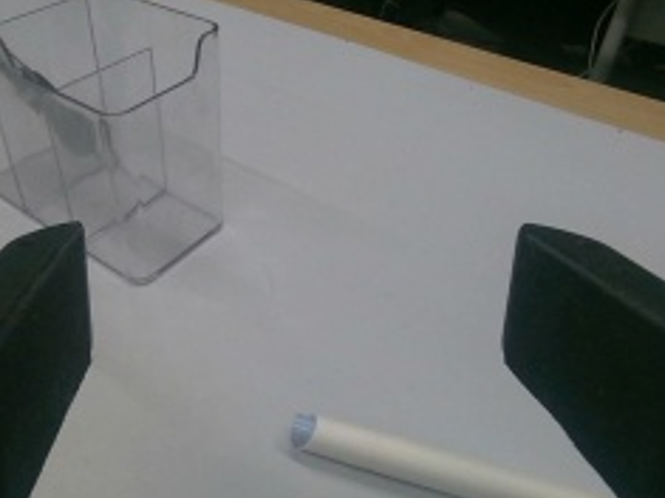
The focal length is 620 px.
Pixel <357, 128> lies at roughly 380 millimetres from the camera.
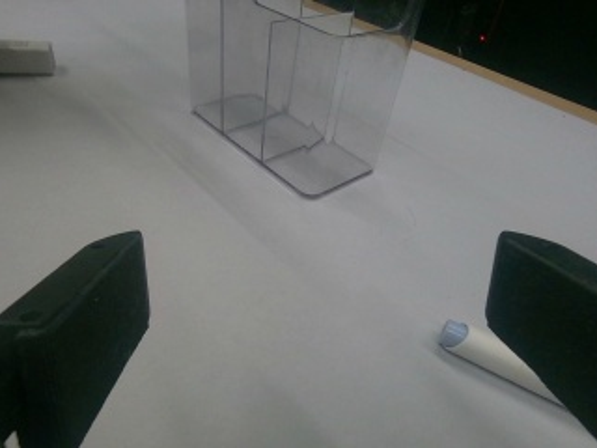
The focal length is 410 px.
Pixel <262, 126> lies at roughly 224 millimetres from the camera.
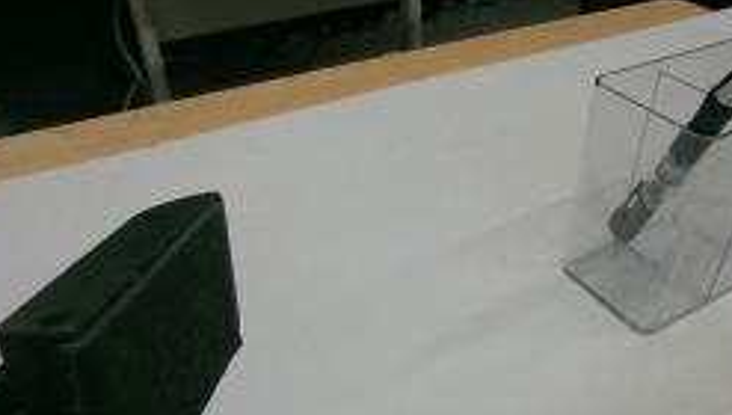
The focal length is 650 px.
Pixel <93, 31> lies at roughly 1785 millimetres from the camera.
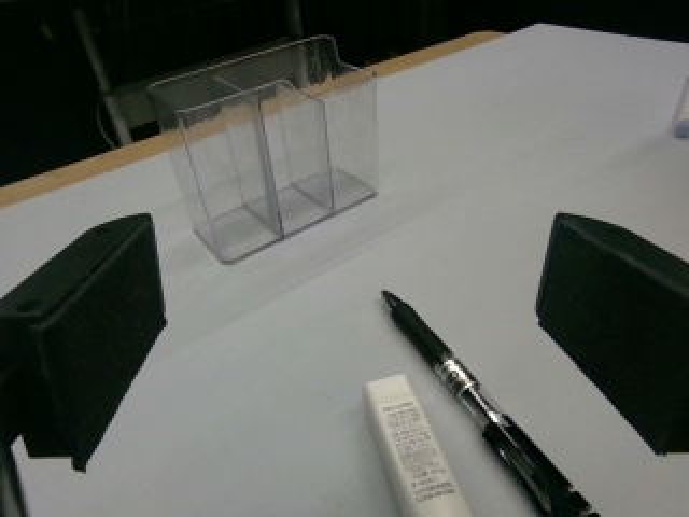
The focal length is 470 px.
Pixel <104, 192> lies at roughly 389 millimetres from the camera.
